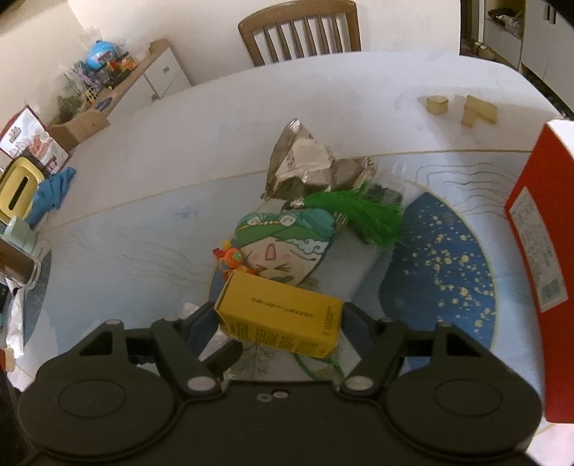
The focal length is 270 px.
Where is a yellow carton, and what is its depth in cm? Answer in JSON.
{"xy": [264, 311], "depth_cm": 13.0}
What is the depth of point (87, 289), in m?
0.285
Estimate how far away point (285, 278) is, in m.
0.193
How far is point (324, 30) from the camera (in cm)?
79.4
